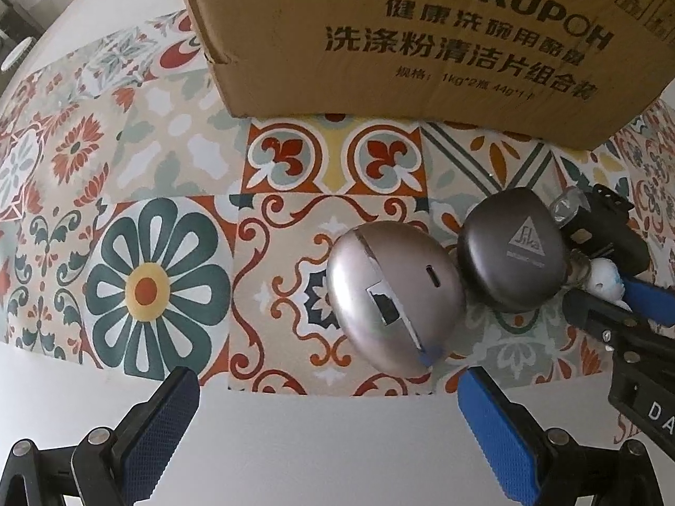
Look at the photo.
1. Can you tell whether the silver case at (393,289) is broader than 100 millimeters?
no
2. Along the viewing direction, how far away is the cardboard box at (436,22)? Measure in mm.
87 millimeters
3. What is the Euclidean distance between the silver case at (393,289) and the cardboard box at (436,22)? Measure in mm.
104 millimeters
